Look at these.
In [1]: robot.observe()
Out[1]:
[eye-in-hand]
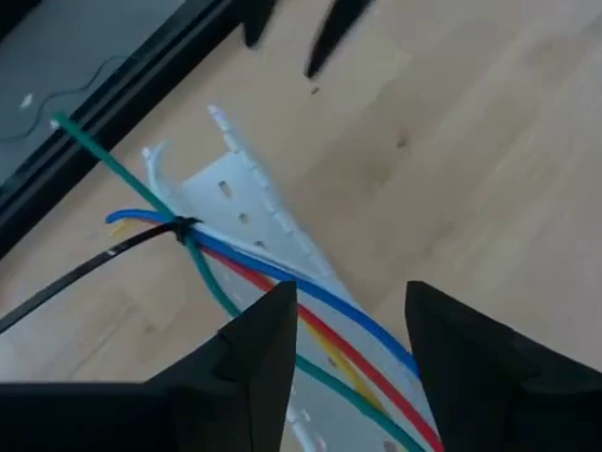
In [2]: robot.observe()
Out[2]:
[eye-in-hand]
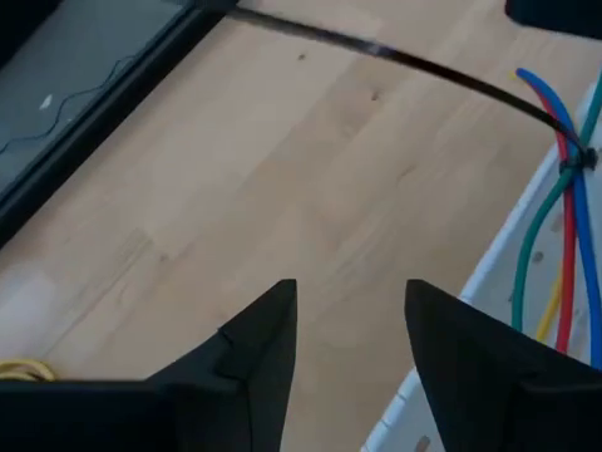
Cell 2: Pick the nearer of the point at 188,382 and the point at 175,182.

the point at 188,382

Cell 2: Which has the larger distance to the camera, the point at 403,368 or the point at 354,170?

the point at 354,170

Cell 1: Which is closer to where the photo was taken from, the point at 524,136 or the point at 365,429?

the point at 365,429

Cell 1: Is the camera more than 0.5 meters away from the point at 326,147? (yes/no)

no

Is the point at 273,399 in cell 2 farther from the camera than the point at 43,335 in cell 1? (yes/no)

no

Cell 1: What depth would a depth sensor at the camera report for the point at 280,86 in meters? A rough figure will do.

~0.28 meters

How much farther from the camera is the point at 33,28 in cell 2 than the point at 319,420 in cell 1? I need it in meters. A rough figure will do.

1.51 meters

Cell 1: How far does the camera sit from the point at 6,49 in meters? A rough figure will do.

~1.60 meters

